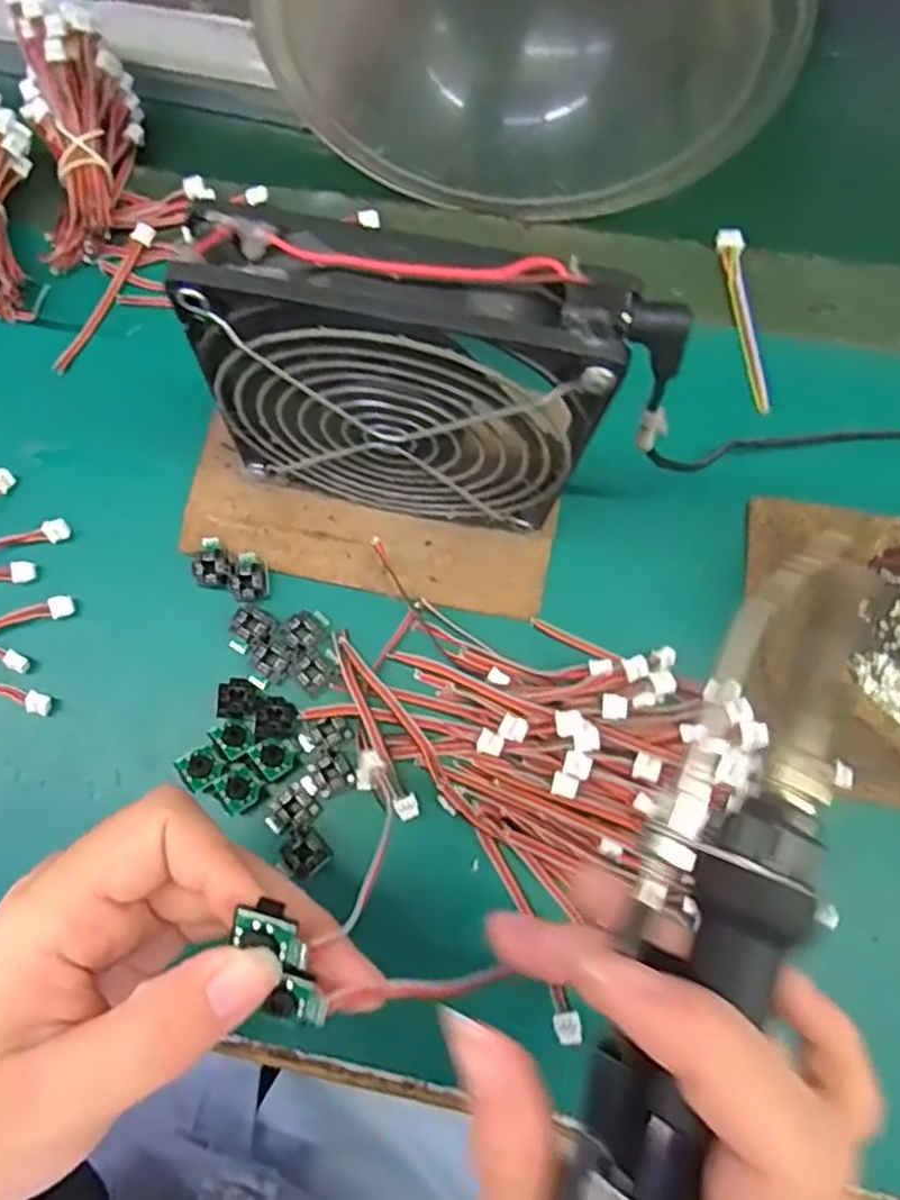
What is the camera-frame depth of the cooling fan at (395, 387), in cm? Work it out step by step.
Edge pixels: (165, 277), (680, 370)
Actual span across the view ≈ 16.7 cm
Apparent span = √((680 − 165)² + (370 − 277)²) = 523 px
Focal length ≈ 740 px
Depth = focal length × actual span / apparent span = 740 × 16.7 / 523 = 23.6 cm
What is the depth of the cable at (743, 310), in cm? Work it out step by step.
Edge pixels: (727, 228), (764, 415)
Actual span across the view ≈ 8.0 cm
Apparent span = √((764 − 727)² + (415 − 228)²) = 191 px
Depth = focal length × actual span / apparent span = 740 × 8.0 / 191 = 31.0 cm
